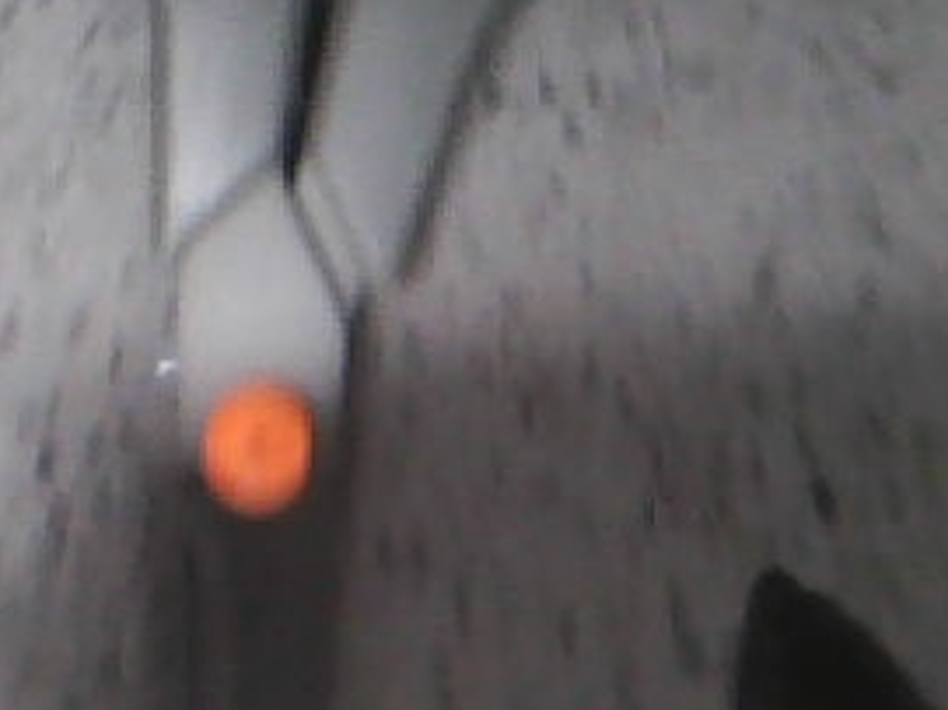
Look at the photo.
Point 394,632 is 0.00 meters above the counter.
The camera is 0.16 meters above the counter.
